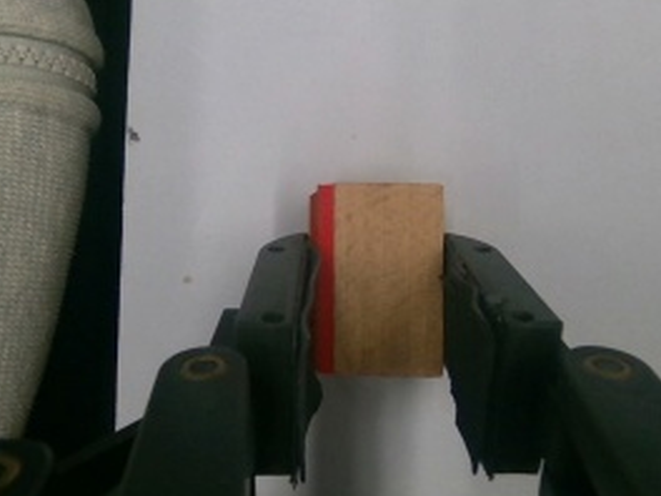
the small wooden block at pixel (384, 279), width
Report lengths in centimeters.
Looks like 1.9 centimeters.
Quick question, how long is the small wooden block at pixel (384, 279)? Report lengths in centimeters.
Roughly 2.9 centimeters.
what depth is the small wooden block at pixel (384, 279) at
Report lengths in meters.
About 0.083 meters from the camera.
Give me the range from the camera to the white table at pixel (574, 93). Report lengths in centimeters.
Maybe 11.8 centimeters.
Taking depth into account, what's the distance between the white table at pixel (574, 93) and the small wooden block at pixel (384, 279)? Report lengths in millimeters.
I'd say 69 millimeters.
